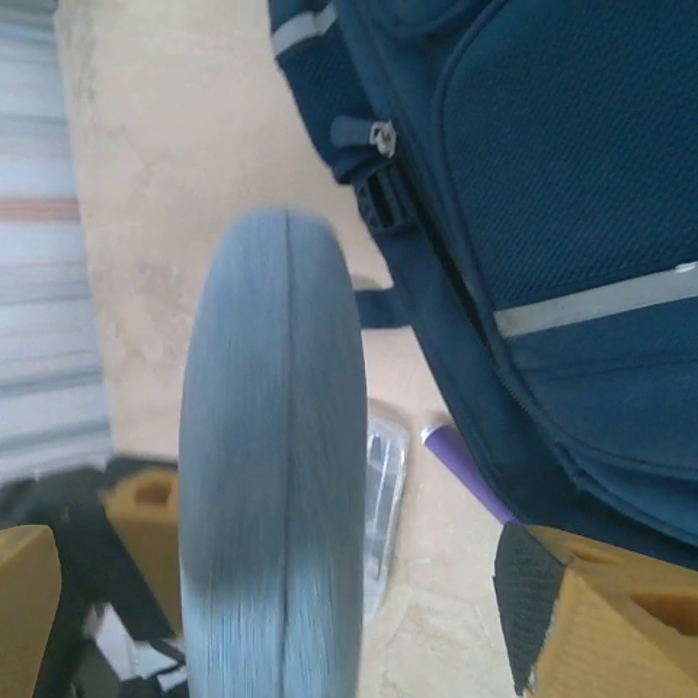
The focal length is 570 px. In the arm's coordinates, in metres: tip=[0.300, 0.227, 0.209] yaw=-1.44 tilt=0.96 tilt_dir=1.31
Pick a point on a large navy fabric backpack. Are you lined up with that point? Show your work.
Large navy fabric backpack: at (538, 153)
Spot straight below the gripper: (627, 419)
Offset right in the picture ≈ -0.030 m
Offset up in the picture ≈ 0.080 m
Picture right, in the arm's axes = (cos(yaw), sin(yaw)) = (cos(-1.44), sin(-1.44)) = (0.130, -0.991)
Picture up, in the arm's axes = (-sin(yaw), cos(yaw)) = (0.991, 0.130)
Move = offset right × picture right + offset up × picture up = -0.030 × (0.130, -0.991) + 0.080 × (0.991, 0.130) = (0.075, 0.040) m
New position = tip + move = (0.300, 0.227) + (0.075, 0.040) = (0.375, 0.267) m
Length of the move = √(0.075² + 0.040²) = 0.085 m
Lined up (within 0.02 m)? 0.085 ≥ 0.02, so no
